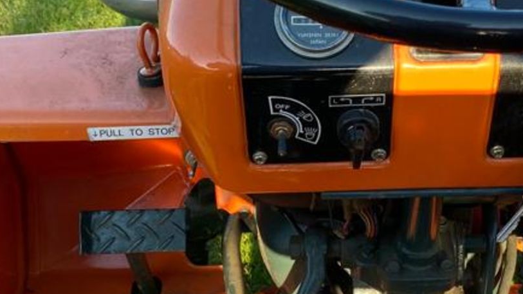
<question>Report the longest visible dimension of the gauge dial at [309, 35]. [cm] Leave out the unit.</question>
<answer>4.8</answer>
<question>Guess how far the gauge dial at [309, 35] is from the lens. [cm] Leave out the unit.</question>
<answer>72.6</answer>
